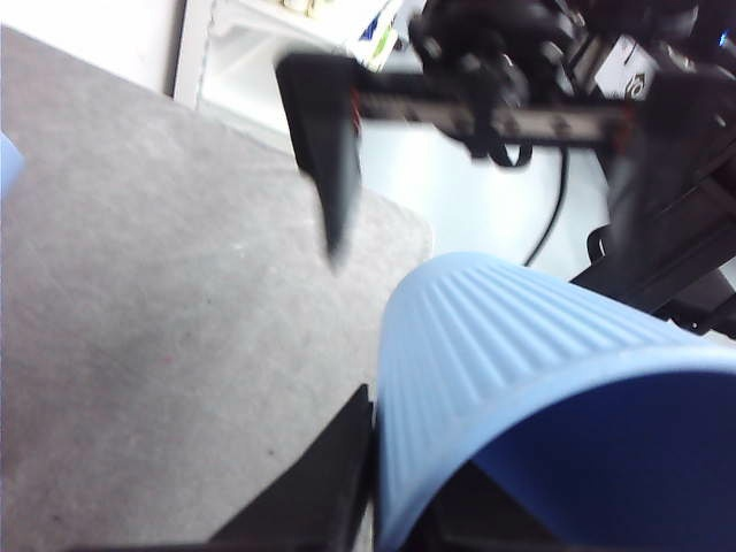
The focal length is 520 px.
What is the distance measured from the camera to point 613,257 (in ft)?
0.870

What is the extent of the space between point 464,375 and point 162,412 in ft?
1.441

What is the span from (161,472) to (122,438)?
43 mm

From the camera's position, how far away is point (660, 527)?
0.132 meters

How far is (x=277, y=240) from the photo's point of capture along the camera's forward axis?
701mm

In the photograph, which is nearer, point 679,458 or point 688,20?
point 679,458

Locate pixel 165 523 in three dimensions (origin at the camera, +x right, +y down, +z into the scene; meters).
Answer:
(-0.165, 0.188, 0.397)

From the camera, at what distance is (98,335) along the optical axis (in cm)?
49.3

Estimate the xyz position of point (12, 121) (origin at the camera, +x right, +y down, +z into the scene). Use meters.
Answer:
(-0.475, -0.198, 0.671)

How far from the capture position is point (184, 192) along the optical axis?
699 millimetres

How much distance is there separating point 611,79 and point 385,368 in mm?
180

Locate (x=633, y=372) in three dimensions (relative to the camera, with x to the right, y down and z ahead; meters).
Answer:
(0.036, 0.014, 0.075)

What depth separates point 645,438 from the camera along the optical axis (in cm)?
13.8

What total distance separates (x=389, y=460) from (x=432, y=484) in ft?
0.037

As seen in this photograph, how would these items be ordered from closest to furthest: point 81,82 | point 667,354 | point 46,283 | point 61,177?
point 667,354 < point 46,283 < point 61,177 < point 81,82

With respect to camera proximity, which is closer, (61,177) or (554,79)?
(554,79)

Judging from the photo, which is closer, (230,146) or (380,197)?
(230,146)

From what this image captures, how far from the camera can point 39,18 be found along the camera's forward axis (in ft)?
3.061

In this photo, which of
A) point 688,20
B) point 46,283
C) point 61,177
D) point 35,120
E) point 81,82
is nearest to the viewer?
point 688,20

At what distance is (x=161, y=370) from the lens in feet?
1.608

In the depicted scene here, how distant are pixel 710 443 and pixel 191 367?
0.465 metres

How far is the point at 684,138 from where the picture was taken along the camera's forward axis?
223mm

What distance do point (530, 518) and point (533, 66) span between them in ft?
0.667
